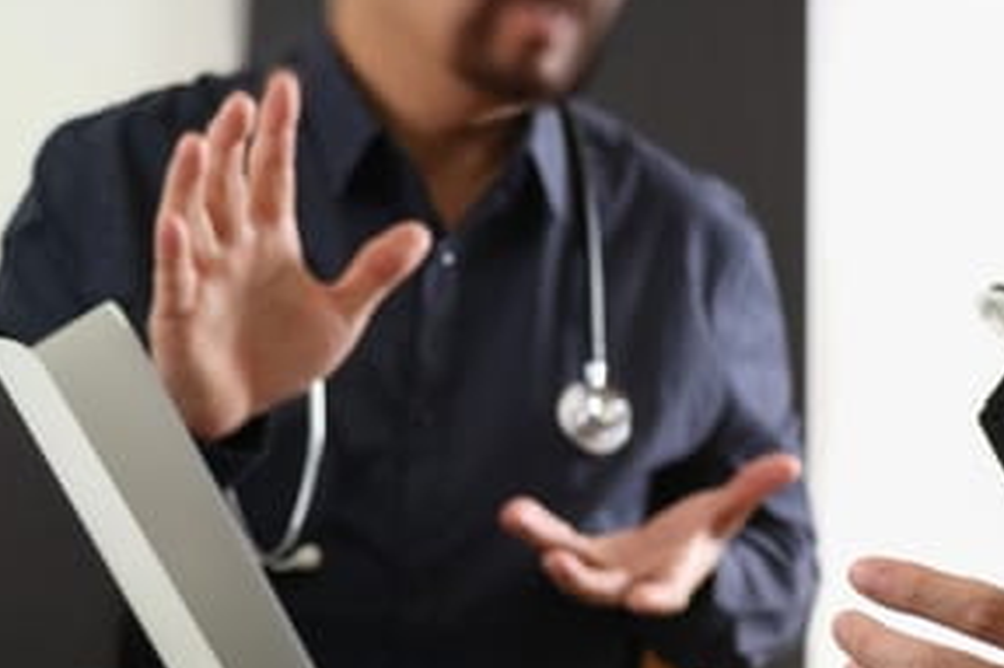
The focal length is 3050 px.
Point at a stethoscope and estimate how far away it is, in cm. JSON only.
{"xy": [575, 407], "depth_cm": 182.0}
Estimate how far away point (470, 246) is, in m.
1.860
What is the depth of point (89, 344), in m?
1.045
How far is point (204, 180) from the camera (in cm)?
146.5
